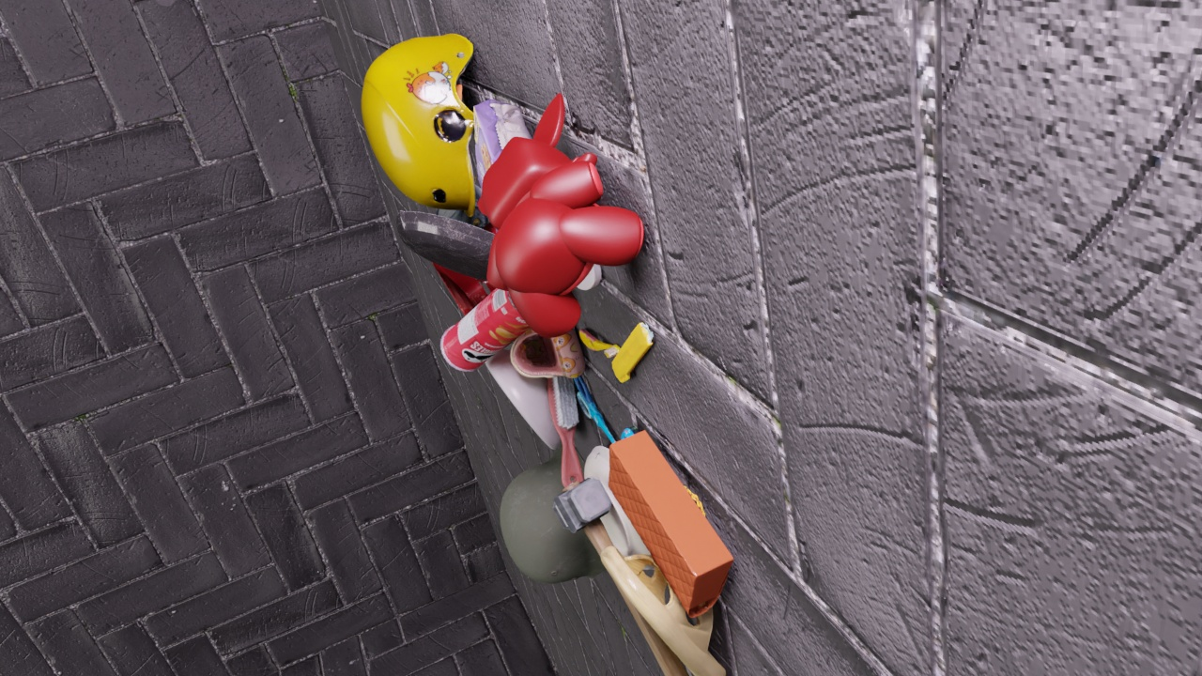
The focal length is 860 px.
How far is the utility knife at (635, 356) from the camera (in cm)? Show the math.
Opposite edges: (648, 326), (615, 377)
True size across the line of sight ≈ 6.4 cm
Size in the image = sqrt((648 - 615)^2 + (377 - 326)^2) = 61 px
Depth = focal length * true size / size in the image = 860 * 6.4 / 61 = 90.2 cm
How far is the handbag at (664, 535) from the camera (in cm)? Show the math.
Opposite edges: (618, 440), (718, 600)
True size across the line of sight ≈ 20.1 cm
Size in the image = sqrt((718 - 618)^2 + (600 - 440)^2) = 189 px
Depth = focal length * true size / size in the image = 860 * 20.1 / 189 = 91.5 cm
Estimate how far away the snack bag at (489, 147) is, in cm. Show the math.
Opposite edges: (480, 102), (480, 195)
True size across the line of sight ≈ 11.2 cm
Size in the image = 195 - 102 = 93 px
Depth = focal length * true size / size in the image = 860 * 11.2 / 93 = 103.6 cm
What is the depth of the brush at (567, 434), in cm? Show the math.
Opposite edges: (556, 377), (570, 489)
True size across the line of sight ≈ 15.9 cm
Size in the image = sqrt((570 - 556)^2 + (489 - 377)^2) = 113 px
Depth = focal length * true size / size in the image = 860 * 15.9 / 113 = 121.0 cm
